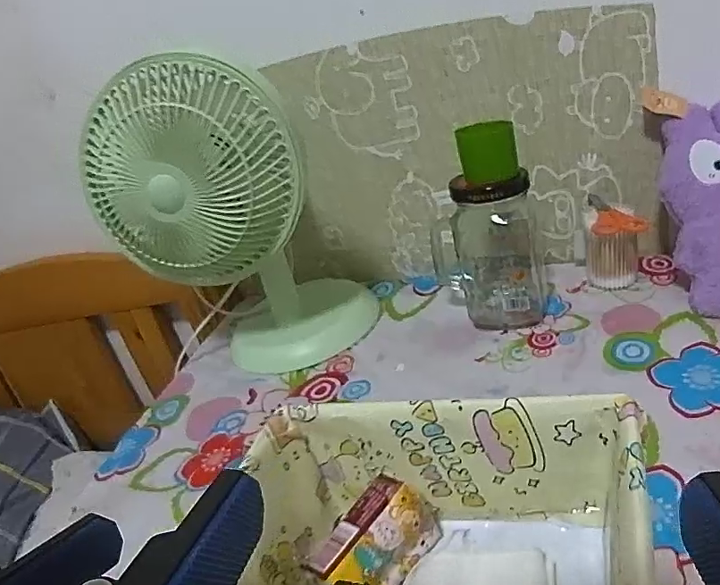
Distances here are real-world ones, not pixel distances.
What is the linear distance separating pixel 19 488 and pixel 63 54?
2.224 ft

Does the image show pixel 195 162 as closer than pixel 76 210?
Yes

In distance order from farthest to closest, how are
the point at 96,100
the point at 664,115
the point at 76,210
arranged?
1. the point at 76,210
2. the point at 664,115
3. the point at 96,100

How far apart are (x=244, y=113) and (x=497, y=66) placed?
27.3 cm

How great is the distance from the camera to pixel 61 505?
0.567 m

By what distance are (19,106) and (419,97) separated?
0.631 m

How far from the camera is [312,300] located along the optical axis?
613 millimetres

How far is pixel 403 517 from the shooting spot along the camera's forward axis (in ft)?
0.885

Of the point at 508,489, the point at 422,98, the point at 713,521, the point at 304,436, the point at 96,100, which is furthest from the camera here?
the point at 422,98

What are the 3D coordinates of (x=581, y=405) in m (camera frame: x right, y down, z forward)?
(0.105, 0.054, 0.243)

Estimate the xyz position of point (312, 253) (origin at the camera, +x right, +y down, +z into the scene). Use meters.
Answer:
(-0.060, -0.049, 0.688)

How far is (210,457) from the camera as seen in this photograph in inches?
17.58

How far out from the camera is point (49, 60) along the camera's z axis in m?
0.661

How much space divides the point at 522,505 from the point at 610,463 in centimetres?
5.9

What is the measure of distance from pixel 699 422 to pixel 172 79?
1.522 feet

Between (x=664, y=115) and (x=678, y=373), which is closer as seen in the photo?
(x=678, y=373)

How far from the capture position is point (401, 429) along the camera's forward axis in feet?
0.919

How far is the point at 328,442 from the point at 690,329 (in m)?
0.324

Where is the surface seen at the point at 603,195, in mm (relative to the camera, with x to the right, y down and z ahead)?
(259, -109, 547)

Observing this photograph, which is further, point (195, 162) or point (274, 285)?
point (274, 285)

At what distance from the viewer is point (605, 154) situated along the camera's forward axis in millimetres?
526

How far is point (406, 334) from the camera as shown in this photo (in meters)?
0.542

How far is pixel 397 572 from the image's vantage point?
0.263 meters
